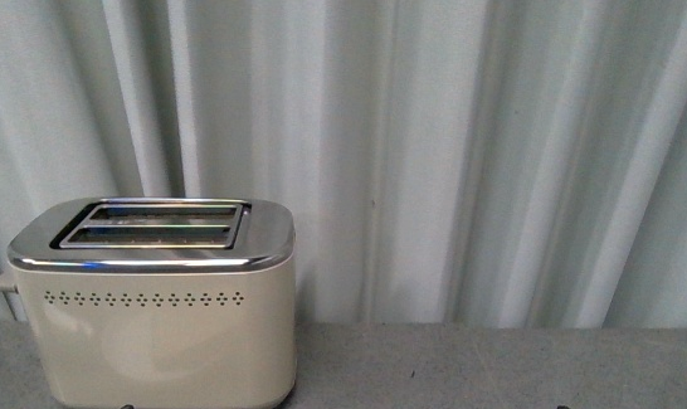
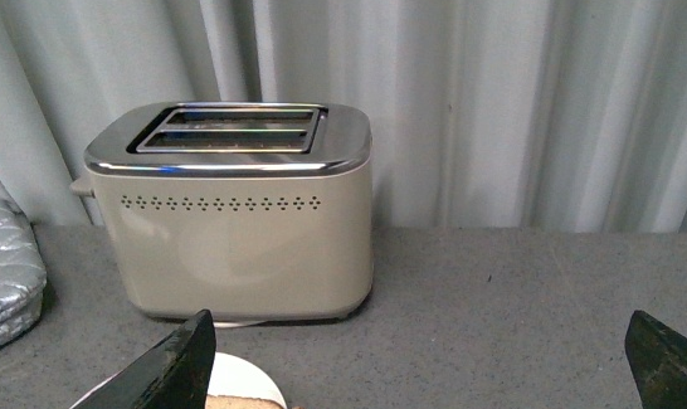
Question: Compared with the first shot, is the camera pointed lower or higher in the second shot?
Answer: Lower

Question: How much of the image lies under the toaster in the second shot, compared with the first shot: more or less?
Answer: More

